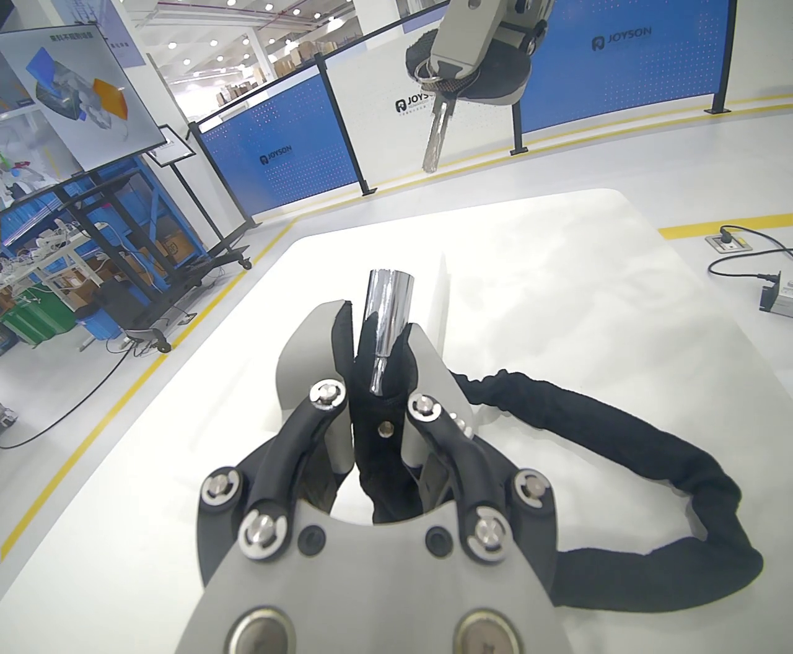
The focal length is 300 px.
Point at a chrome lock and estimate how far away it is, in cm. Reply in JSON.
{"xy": [389, 310], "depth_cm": 11.5}
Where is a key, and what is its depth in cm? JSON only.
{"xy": [437, 132], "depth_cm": 15.0}
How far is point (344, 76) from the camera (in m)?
2.453
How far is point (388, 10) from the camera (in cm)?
256.9
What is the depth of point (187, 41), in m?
3.050
